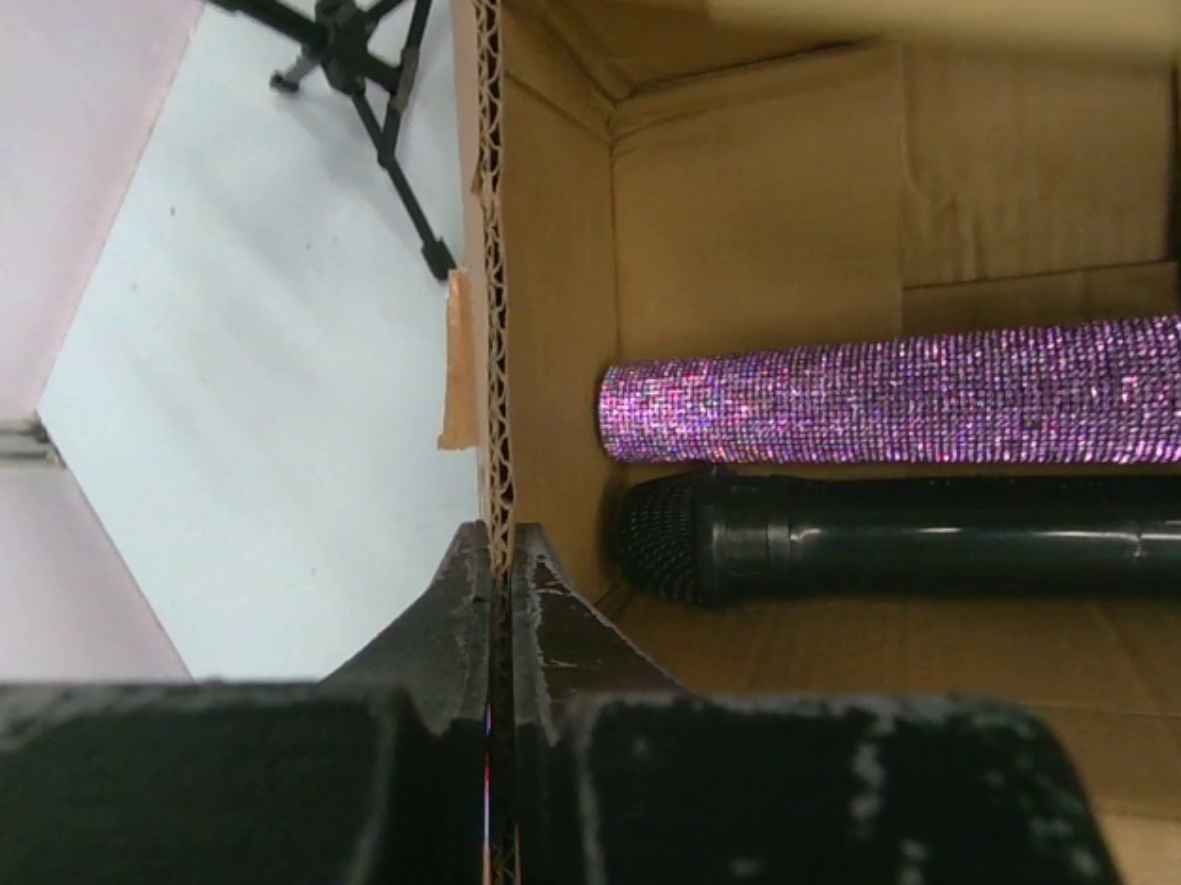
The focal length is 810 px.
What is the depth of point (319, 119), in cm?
49.9
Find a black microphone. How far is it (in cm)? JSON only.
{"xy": [725, 540], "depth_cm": 26.3}
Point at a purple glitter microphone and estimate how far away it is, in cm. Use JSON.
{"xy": [1168, 389], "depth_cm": 21.1}
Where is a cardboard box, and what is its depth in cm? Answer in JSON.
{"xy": [748, 197], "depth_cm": 29.3}
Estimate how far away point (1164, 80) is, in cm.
24.6
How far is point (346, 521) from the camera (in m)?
0.478
